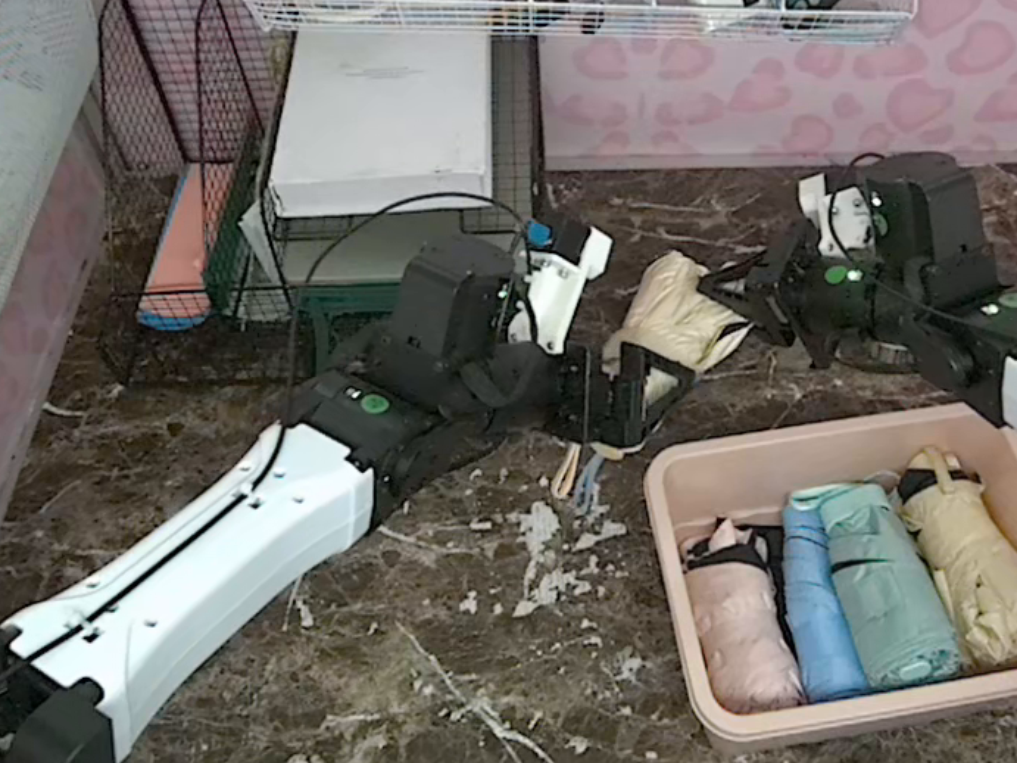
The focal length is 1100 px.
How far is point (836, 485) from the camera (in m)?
0.90
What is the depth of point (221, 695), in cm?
86.9
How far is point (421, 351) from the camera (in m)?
0.63
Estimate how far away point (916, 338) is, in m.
0.67
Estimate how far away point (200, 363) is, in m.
1.07
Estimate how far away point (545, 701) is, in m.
0.86
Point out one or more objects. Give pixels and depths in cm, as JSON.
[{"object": "blue folded umbrella", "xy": [830, 667], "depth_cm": 79.3}, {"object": "pink folded umbrella", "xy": [751, 641], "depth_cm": 81.6}, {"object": "pink plastic storage box", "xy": [849, 569], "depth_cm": 82.3}, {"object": "mint green folded umbrella", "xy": [898, 628], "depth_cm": 76.8}, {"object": "black wire file rack", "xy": [227, 246], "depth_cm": 107.8}, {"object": "green document tray", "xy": [370, 264], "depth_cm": 63.3}]
